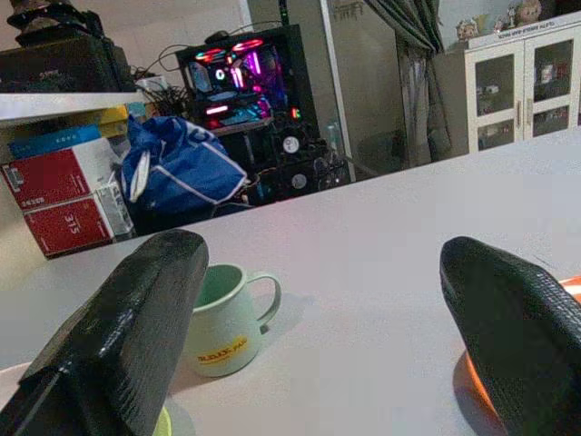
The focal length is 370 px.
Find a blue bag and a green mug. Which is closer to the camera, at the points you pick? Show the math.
Blue bag: at (177, 173), depth ≈ 82.8 cm
Green mug: at (227, 313), depth ≈ 31.8 cm
Compare the depths: 31.8 < 82.8
Answer: green mug
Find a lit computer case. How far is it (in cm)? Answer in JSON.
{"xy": [241, 78], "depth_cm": 126.1}
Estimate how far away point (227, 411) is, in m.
0.295
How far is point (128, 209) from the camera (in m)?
0.825
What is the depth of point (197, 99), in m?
1.234
